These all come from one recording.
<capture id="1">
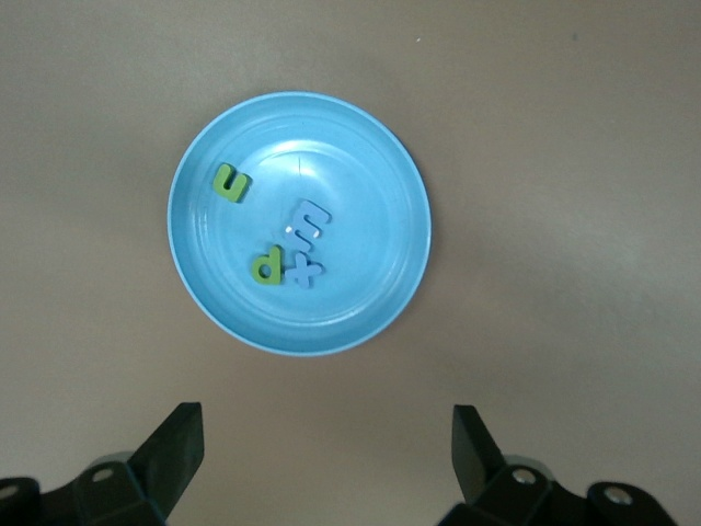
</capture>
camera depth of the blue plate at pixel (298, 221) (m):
0.332
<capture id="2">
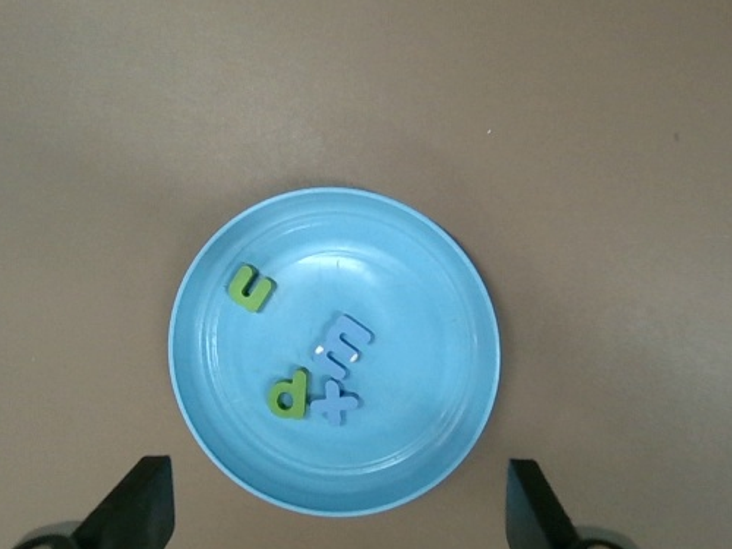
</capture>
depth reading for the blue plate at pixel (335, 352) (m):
0.353
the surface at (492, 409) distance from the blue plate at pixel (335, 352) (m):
0.106
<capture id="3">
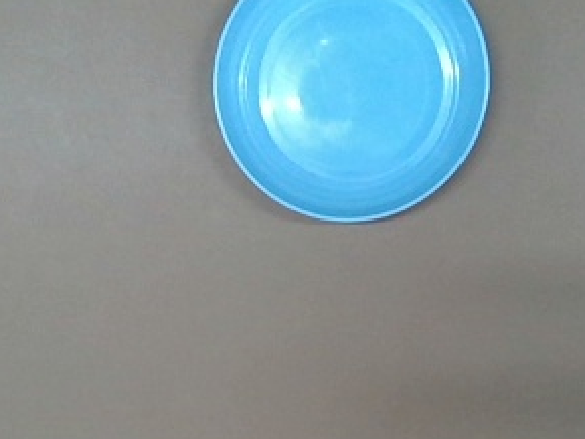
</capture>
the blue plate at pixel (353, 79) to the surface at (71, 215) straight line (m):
0.242
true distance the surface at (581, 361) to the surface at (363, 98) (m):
0.266
